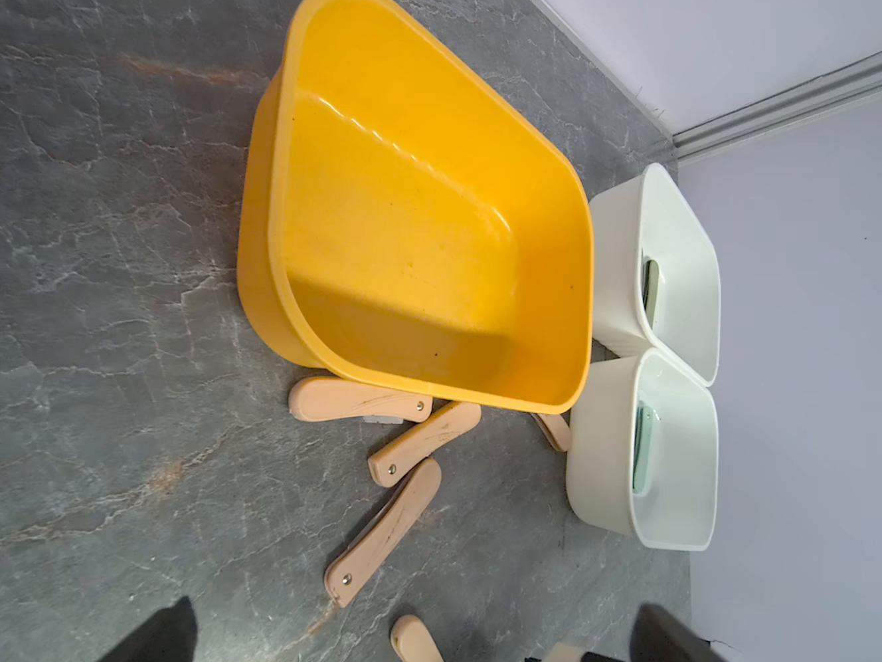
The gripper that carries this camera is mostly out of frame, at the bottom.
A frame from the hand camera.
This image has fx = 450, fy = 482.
Up/down (gripper camera) from the gripper's centerline to the yellow box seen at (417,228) ... up
side shift to align with the yellow box (cm; use signs: + is right) ... +1.3
TCP approach offset of the yellow box (cm) ... 24.9
